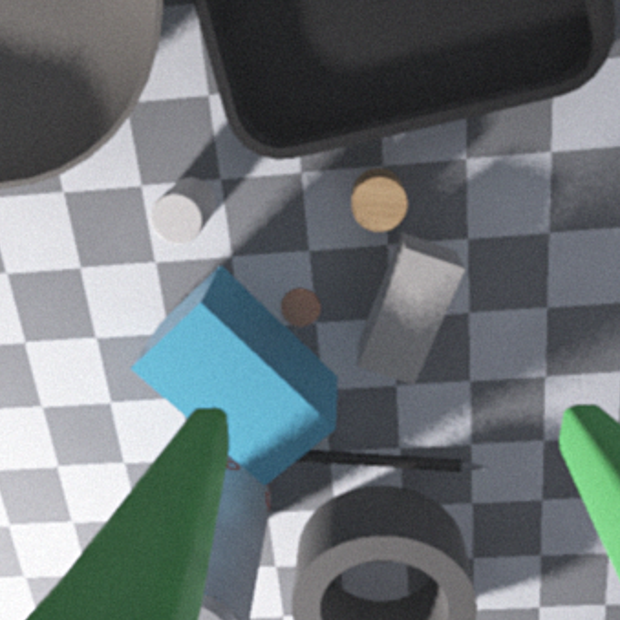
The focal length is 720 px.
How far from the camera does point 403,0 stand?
1.128 feet

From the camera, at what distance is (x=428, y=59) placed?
353mm

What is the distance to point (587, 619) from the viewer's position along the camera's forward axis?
0.48m

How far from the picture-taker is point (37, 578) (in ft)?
1.62

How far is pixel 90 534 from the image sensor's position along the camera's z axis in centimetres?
47.8

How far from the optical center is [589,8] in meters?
0.34

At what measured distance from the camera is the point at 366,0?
0.34 meters

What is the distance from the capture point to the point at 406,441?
43.8 cm
